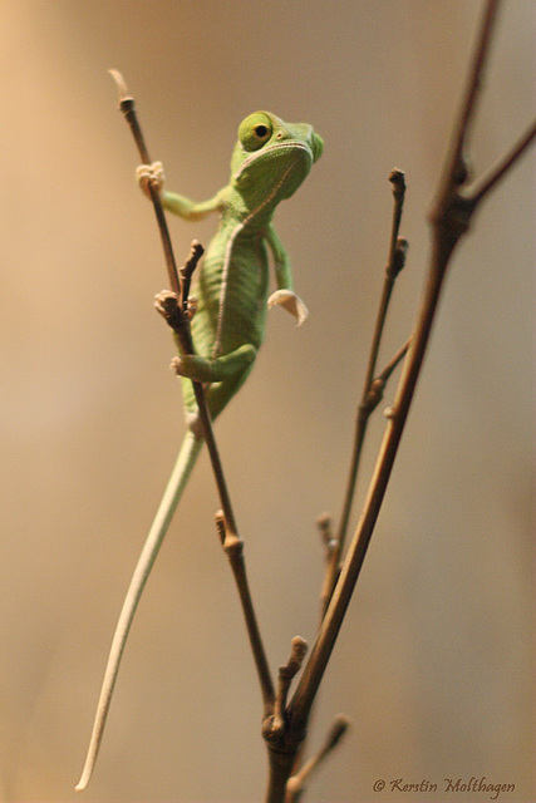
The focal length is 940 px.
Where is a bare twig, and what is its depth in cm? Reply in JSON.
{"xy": [186, 346], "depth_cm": 10.3}
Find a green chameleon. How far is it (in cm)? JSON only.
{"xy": [222, 318], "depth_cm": 11.4}
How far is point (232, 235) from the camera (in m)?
0.116
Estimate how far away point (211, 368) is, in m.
0.108
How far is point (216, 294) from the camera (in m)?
0.115
